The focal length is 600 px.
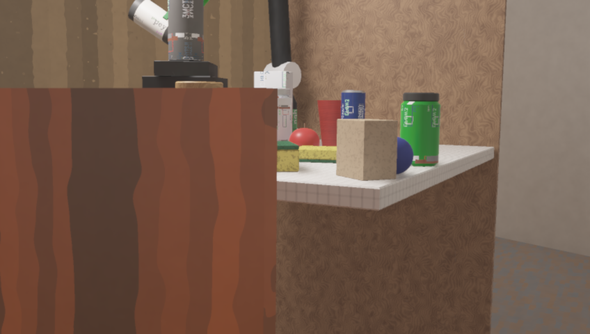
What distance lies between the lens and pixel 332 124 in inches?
56.07

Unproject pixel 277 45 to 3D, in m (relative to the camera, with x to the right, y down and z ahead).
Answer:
(-0.048, -0.331, 1.625)

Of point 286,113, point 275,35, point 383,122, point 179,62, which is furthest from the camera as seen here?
point 275,35

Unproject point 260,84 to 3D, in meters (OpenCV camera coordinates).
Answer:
(-0.083, -0.198, 1.429)

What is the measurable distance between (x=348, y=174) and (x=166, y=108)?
0.39 meters

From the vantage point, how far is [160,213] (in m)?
0.53

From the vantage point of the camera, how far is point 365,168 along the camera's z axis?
2.671 feet

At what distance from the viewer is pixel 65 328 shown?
598 mm

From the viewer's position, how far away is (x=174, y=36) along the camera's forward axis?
43.33 inches

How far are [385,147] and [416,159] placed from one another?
0.20m

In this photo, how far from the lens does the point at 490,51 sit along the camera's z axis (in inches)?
59.09

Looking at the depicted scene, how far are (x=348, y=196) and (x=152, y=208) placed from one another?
0.31 m

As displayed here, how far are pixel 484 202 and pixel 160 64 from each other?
0.91 metres

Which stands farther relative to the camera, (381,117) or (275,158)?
(381,117)

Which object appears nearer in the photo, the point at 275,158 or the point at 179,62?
the point at 275,158

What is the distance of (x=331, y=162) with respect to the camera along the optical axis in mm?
1051

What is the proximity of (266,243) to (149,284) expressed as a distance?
13.1 cm

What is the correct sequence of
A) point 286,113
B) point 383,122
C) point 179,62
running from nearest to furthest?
point 383,122, point 179,62, point 286,113

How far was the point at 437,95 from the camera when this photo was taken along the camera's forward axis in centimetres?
100.6

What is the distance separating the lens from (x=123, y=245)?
55.1 cm

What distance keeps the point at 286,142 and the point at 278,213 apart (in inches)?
34.92

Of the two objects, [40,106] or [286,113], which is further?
[286,113]

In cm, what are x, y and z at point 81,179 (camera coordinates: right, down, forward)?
(-20.3, 1.2, 56.8)
